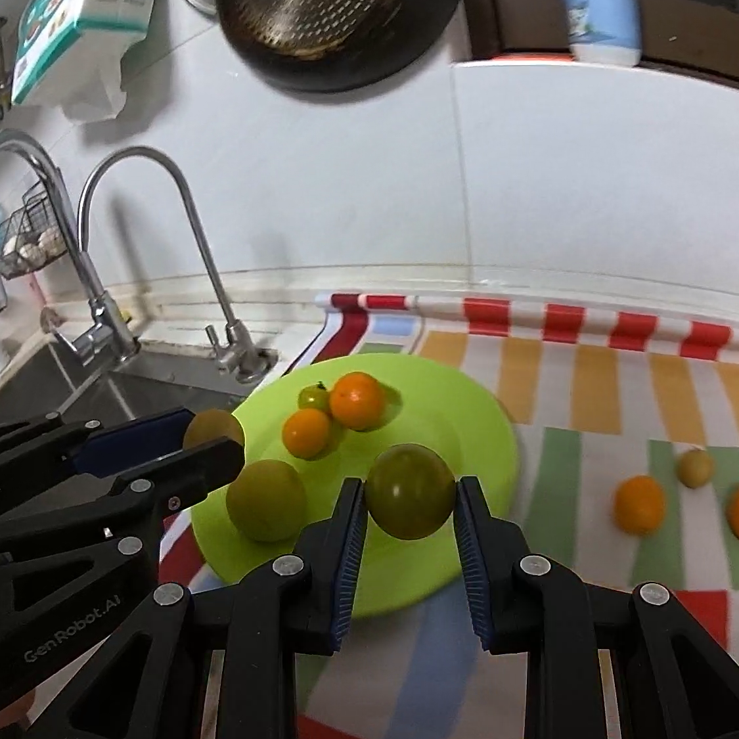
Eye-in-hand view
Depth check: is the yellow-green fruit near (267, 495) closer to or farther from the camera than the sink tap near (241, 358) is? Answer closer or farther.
Closer
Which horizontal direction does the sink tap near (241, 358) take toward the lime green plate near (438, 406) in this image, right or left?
Right
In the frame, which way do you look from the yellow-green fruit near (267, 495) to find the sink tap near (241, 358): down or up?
Up
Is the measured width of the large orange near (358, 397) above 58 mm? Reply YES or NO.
NO
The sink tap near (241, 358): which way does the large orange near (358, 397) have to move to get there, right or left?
Left
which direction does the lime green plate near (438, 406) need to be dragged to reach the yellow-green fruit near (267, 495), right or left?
Left
